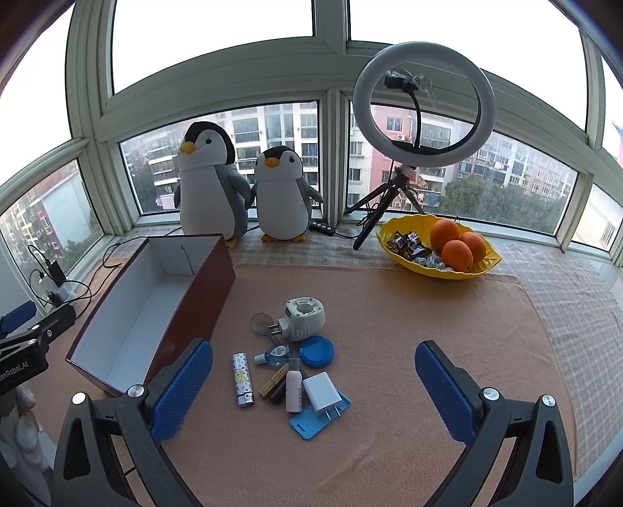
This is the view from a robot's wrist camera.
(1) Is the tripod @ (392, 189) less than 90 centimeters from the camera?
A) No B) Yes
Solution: B)
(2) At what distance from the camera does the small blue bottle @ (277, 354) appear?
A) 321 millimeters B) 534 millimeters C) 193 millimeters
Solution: A)
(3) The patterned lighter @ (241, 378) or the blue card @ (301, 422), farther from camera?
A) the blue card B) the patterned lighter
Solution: B)
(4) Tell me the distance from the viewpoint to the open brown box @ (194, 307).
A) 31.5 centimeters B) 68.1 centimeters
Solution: A)
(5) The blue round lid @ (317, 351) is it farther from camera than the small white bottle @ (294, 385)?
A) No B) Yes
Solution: B)
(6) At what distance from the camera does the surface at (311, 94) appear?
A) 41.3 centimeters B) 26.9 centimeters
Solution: A)
